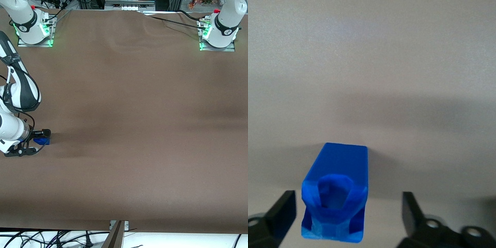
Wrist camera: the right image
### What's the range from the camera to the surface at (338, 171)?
149 millimetres

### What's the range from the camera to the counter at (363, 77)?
190 millimetres

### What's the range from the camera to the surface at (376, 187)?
221 millimetres

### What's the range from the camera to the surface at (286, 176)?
213 millimetres

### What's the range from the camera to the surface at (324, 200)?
132 millimetres

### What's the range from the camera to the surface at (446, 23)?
180 millimetres

